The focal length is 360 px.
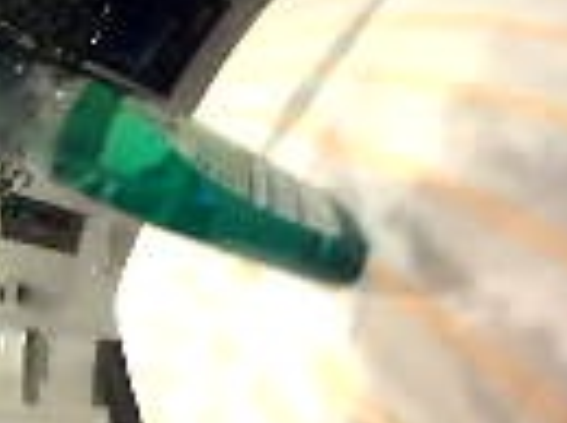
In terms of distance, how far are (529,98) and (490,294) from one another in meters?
0.103

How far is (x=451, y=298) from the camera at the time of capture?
14.3cm

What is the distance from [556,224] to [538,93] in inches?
2.83

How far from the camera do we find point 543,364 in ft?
0.331

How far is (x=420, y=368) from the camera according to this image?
0.462 ft

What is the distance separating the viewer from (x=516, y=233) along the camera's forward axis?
0.128 meters

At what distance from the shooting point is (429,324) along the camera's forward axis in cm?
14.5

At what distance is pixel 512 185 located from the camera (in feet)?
0.460

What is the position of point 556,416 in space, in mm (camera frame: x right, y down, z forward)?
(97, 73, 87)

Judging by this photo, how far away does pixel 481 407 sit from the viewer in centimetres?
11.1

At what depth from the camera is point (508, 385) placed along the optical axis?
10.7 centimetres

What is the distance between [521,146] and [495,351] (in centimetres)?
9.7

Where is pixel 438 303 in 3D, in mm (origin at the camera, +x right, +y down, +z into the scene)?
(69, 40, 147)

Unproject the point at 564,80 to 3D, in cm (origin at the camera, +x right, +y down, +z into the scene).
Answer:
(13.0, -7.5, 13.4)

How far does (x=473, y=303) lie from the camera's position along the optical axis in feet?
0.443
